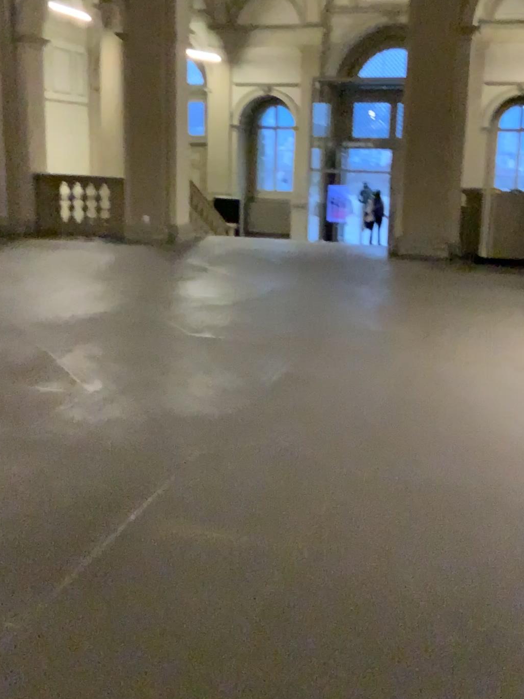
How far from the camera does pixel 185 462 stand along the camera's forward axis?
4.06m

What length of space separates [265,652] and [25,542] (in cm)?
114

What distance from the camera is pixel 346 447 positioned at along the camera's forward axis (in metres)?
4.31

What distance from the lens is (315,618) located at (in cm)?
278

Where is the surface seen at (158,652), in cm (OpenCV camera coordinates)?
(-32, 93, 257)

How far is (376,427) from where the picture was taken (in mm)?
4588

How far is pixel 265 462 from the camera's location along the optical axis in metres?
4.09

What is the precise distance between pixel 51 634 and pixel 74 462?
56.2 inches

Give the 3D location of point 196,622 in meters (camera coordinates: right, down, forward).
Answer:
(-0.21, 0.90, 2.74)

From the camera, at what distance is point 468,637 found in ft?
8.85

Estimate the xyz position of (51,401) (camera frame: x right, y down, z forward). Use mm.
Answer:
(-1246, 308, 4866)

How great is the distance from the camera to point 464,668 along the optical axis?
2543 millimetres

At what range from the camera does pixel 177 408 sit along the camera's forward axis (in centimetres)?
482

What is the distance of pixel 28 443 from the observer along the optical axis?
13.9 feet
